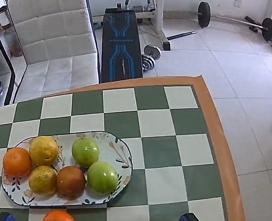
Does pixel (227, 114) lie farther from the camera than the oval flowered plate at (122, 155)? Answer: Yes
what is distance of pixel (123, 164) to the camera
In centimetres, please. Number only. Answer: 41.9
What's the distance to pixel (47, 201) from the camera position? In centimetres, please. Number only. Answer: 36.4
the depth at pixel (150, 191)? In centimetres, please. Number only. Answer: 40.4
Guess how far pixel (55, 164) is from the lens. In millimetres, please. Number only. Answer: 425
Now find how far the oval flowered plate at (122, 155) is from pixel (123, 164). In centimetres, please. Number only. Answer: 1.9
